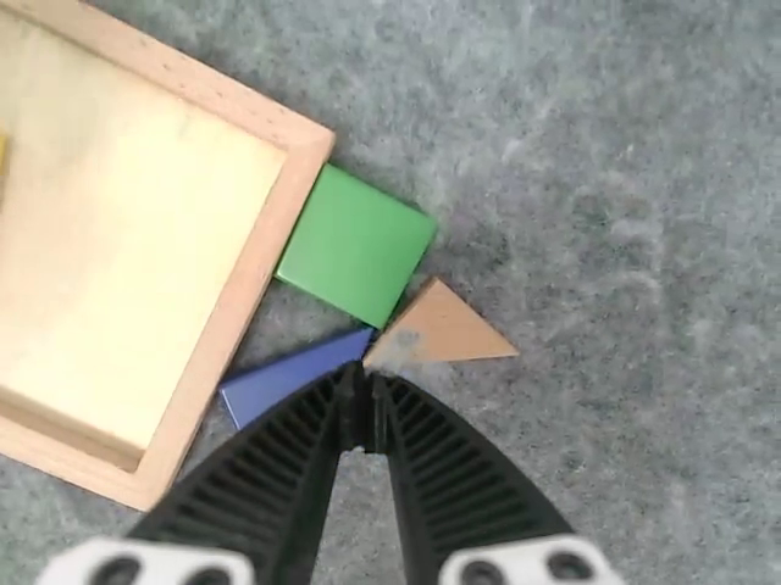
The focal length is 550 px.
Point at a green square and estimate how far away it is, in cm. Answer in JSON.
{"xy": [356, 246], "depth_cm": 16.3}
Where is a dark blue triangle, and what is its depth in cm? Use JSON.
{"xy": [259, 389], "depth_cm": 16.3}
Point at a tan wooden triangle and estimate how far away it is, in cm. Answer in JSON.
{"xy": [437, 329], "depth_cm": 16.5}
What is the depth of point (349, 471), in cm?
17.2
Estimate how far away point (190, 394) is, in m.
0.17
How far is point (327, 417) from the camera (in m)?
0.11
